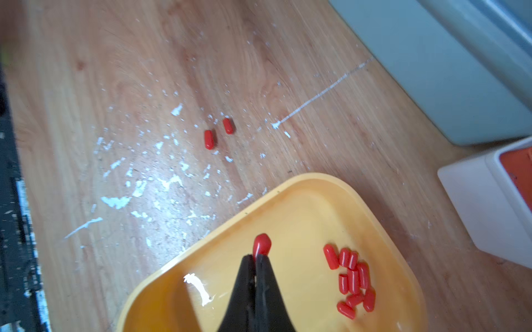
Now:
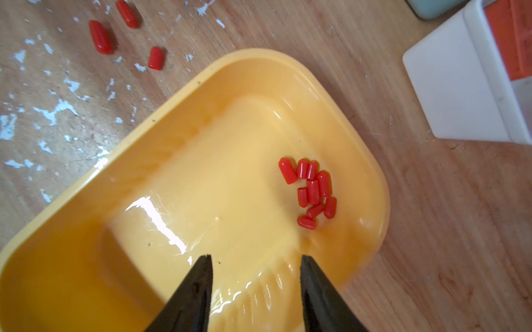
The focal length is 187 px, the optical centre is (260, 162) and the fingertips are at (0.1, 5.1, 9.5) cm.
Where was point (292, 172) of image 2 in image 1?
[335, 258]
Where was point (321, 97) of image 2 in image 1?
[364, 210]
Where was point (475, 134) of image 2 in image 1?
[517, 259]
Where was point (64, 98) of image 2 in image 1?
[177, 174]
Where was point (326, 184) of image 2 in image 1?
[365, 276]
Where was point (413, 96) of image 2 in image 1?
[450, 206]
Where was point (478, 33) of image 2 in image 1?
[500, 179]
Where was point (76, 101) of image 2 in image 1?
[184, 176]
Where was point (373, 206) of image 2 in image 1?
[411, 313]
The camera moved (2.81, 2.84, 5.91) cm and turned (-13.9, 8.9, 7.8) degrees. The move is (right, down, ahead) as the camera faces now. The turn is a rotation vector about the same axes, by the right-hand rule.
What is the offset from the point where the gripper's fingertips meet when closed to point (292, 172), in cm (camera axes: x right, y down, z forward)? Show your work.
Match in image 1: (335, 258)
Lens distortion: small, but non-square pixels can throw off triangulation
Depth ≈ 18.4 cm
Right of the camera = (x - centre x) × depth / focal length = (292 - 260) × 18.4 / 187 = 3.1 cm
Down from the camera = (y - centre y) × depth / focal length = (172 - 162) × 18.4 / 187 = 1.0 cm
From the fingertips = (right, down, depth) - fingertips = (3.1, 1.0, 18.4) - (0.1, 5.1, 9.5) = (3.0, -4.1, 8.9) cm
Between the fingers? no
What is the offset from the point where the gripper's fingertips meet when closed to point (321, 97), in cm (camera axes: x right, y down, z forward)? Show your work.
Match in image 1: (364, 210)
Lens distortion: small, but non-square pixels can throw off triangulation
Depth ≈ 13.1 cm
Right of the camera ≈ 4.3 cm
Down from the camera ≈ -4.3 cm
From the fingertips = (right, down, depth) - fingertips = (4.3, -4.3, 13.1) - (0.1, 5.1, 9.5) = (4.2, -9.4, 3.6) cm
Between the fingers? no
